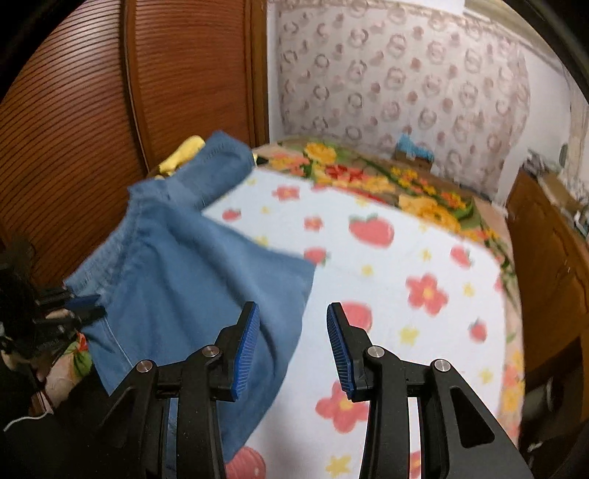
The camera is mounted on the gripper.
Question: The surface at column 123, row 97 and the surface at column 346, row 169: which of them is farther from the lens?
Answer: surface at column 346, row 169

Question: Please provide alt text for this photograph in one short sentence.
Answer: Two black robotic grippers are positioned before a blue garment or cloth spread over a patterned white cover.

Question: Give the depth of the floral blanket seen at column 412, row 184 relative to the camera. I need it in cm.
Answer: 106.9

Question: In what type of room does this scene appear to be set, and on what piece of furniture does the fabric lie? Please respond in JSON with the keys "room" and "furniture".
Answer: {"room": "bedroom", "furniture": "bed"}

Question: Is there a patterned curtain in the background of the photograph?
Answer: Yes, there is.

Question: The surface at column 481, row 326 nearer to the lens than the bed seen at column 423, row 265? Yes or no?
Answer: Yes.

